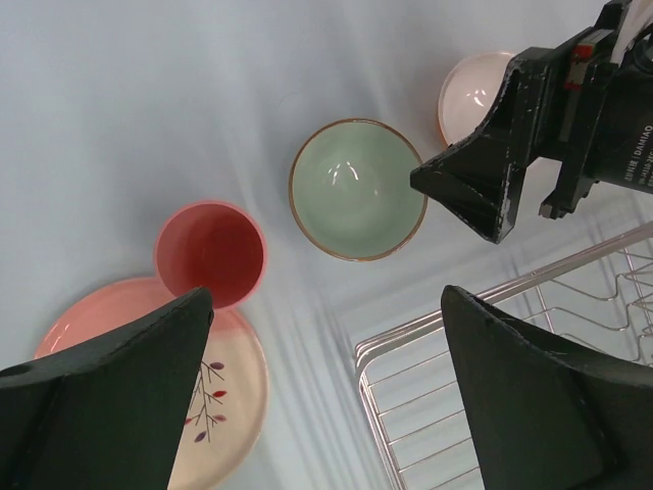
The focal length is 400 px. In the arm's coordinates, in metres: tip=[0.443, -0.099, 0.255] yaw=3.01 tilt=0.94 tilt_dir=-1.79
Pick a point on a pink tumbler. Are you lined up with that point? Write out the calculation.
Pink tumbler: at (209, 245)
Where the gripper would land, going straight down: (298, 279)
Offset right in the image ~ -0.083 m
Offset up in the image ~ 0.033 m
Image right, in the arm's axes = (cos(yaw), sin(yaw)) = (cos(3.01), sin(3.01)) = (-0.991, 0.131)
Image up, in the arm's axes = (-sin(yaw), cos(yaw)) = (-0.131, -0.991)
Move = offset right * image right + offset up * image up = -0.083 * (-0.991, 0.131) + 0.033 * (-0.131, -0.991) = (0.078, -0.044) m
New position = tip + move = (0.443, -0.099) + (0.078, -0.044) = (0.521, -0.143) m
Length of the move = sqrt(0.078**2 + (-0.044)**2) = 0.090 m
Lined up (within 0.02 m)? 0.090 >= 0.02, so no
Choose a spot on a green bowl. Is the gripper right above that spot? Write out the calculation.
Green bowl: at (354, 204)
Where the gripper would land, going straight down: (298, 279)
Offset right in the image ~ 0.056 m
Offset up in the image ~ 0.074 m
Image right, in the arm's axes = (cos(yaw), sin(yaw)) = (cos(3.01), sin(3.01)) = (-0.991, 0.131)
Image up, in the arm's axes = (-sin(yaw), cos(yaw)) = (-0.131, -0.991)
Move = offset right * image right + offset up * image up = 0.056 * (-0.991, 0.131) + 0.074 * (-0.131, -0.991) = (-0.065, -0.066) m
New position = tip + move = (0.443, -0.099) + (-0.065, -0.066) = (0.378, -0.165) m
Length of the move = sqrt((-0.065)**2 + (-0.066)**2) = 0.093 m
Lined up (within 0.02 m)? 0.093 >= 0.02, so no
